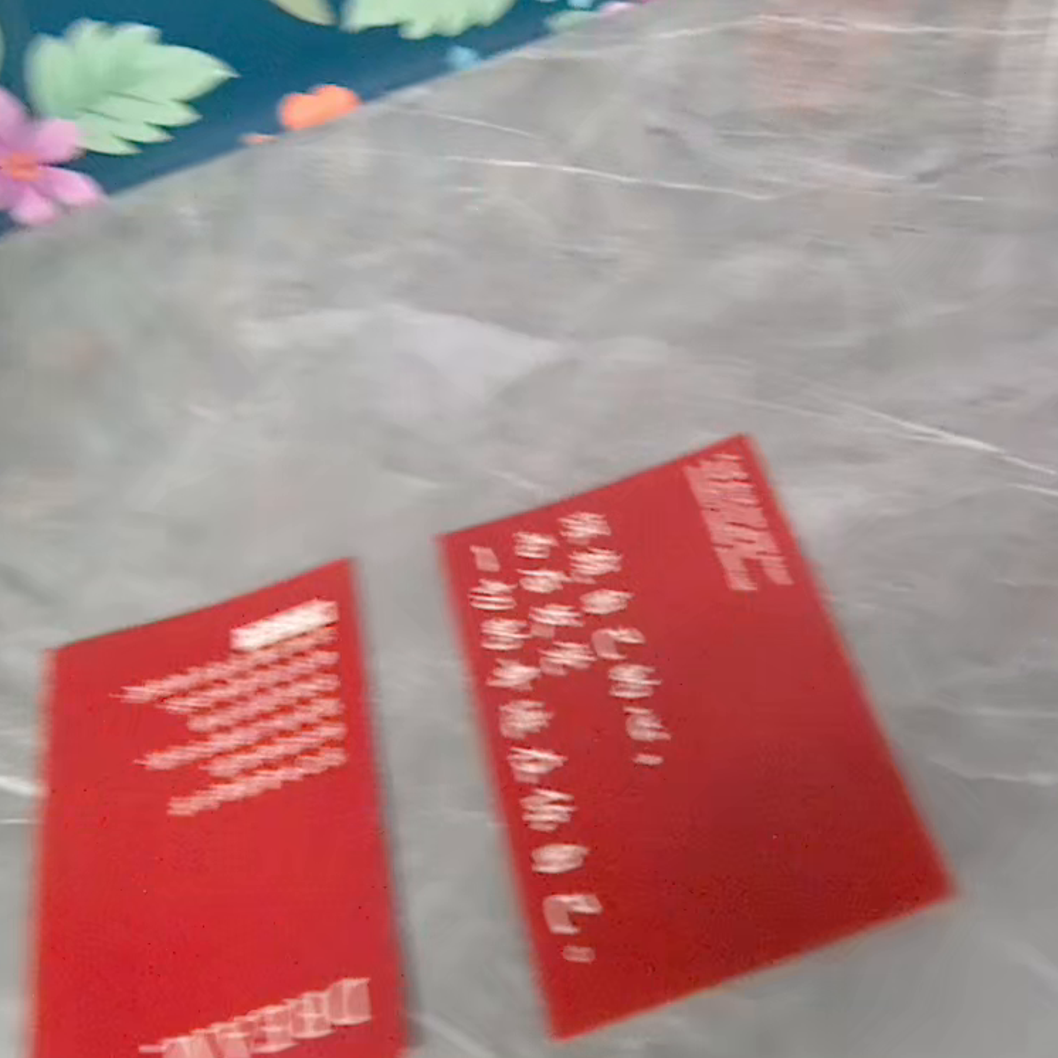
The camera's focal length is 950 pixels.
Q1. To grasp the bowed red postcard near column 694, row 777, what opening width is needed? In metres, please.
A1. 0.100 m

